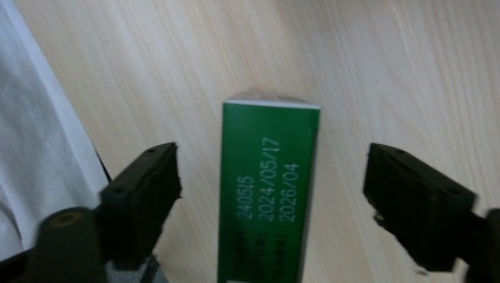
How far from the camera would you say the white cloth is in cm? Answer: 24.7 cm
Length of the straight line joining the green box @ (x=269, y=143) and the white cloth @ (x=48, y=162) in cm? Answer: 25.5 cm
